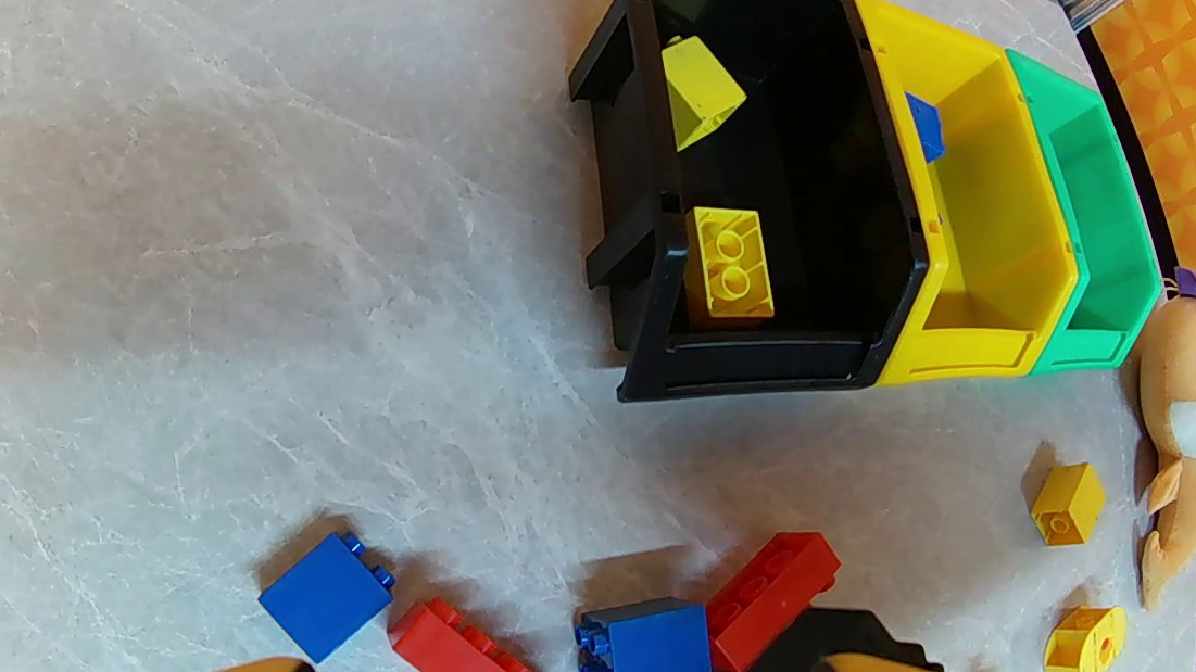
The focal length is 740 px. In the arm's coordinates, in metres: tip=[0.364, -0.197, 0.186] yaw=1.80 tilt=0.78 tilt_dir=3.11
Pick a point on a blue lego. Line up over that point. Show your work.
Blue lego: pixel (329, 592)
Where the gripper would land: (394, 582)
Gap right in the image ≈ -0.023 m
Gap up in the image ≈ -0.004 m
Image right, in the arm's axes = (cos(yaw), sin(yaw)) = (cos(1.80), sin(1.80)) = (-0.227, 0.974)
Image up, in the arm's axes = (-sin(yaw), cos(yaw)) = (-0.974, -0.227)
Move = gap right × image right + gap up × image up = -0.023 × (-0.227, 0.974) + (-0.004) × (-0.974, -0.227) = (0.009, -0.021) m
Target = tip + move = (0.364, -0.197) + (0.009, -0.021) = (0.373, -0.218) m
Distance to move = √(0.009² + (-0.021)²) = 0.023 m
Lined up before moving (within 0.02 m)? 0.023 ≥ 0.02, so no
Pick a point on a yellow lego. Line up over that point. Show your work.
Yellow lego: pixel (1068, 503)
Where the gripper would land: (394, 582)
Gap right in the image ≈ 0.355 m
Gap up in the image ≈ 0.009 m
Image right, in the arm's axes = (cos(yaw), sin(yaw)) = (cos(1.80), sin(1.80)) = (-0.227, 0.974)
Image up, in the arm's axes = (-sin(yaw), cos(yaw)) = (-0.974, -0.227)
Move = gap right × image right + gap up × image up = 0.355 × (-0.227, 0.974) + 0.009 × (-0.974, -0.227) = (-0.089, 0.344) m
Target = tip + move = (0.364, -0.197) + (-0.089, 0.344) = (0.275, 0.147) m
Distance to move = √((-0.089)² + 0.344²) = 0.355 m
Lined up before moving (within 0.02 m)? 0.355 ≥ 0.02, so no
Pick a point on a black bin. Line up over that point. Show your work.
Black bin: pixel (807, 155)
Where the gripper would land: (394, 582)
Gap right in the image ≈ 0.181 m
Gap up in the image ≈ 0.186 m
Image right, in the arm's axes = (cos(yaw), sin(yaw)) = (cos(1.80), sin(1.80)) = (-0.227, 0.974)
Image up, in the arm's axes = (-sin(yaw), cos(yaw)) = (-0.974, -0.227)
Move = gap right × image right + gap up × image up = 0.181 × (-0.227, 0.974) + 0.186 × (-0.974, -0.227) = (-0.222, 0.134) m
Target = tip + move = (0.364, -0.197) + (-0.222, 0.134) = (0.142, -0.063) m
Distance to move = √((-0.222)² + 0.134²) = 0.259 m
Lined up before moving (within 0.02 m)? 0.259 ≥ 0.02, so no
